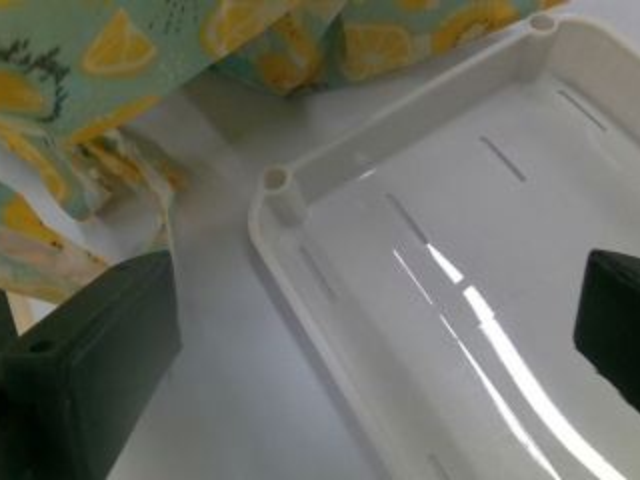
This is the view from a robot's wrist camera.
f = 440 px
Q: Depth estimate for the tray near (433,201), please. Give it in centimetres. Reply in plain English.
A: Approximately 23.1 cm.
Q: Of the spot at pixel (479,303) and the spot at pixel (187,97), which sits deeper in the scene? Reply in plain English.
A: The spot at pixel (187,97), it's more distant.
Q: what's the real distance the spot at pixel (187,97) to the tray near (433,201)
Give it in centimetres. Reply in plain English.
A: ~17.6 cm
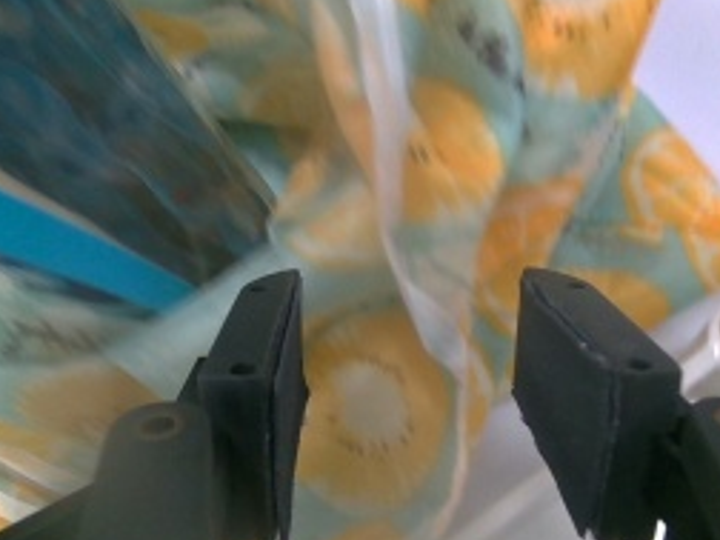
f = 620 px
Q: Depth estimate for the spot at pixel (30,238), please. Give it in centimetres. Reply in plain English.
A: Approximately 9.3 cm.
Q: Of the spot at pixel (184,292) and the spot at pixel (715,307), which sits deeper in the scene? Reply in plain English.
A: The spot at pixel (715,307), it's more distant.
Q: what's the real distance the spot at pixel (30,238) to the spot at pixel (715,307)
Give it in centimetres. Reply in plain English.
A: ~17.2 cm
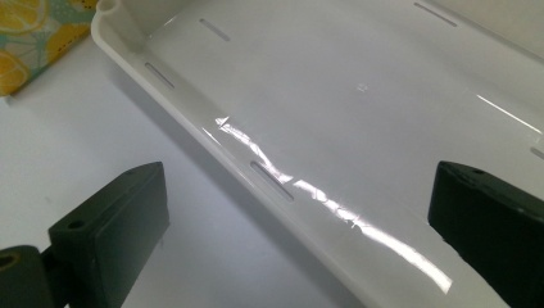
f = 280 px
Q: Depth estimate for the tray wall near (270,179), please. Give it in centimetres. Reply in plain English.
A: Approximately 17.1 cm.
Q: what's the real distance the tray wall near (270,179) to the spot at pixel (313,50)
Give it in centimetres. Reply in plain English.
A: ~10.0 cm
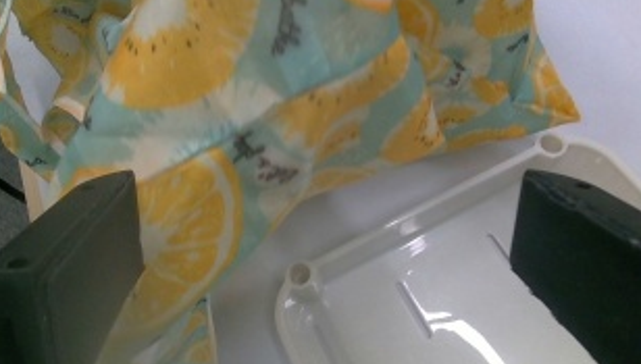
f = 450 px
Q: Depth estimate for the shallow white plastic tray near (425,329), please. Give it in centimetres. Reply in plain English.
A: Approximately 26.7 cm.
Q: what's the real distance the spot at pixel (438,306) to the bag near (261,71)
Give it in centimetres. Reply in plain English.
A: ~20.2 cm
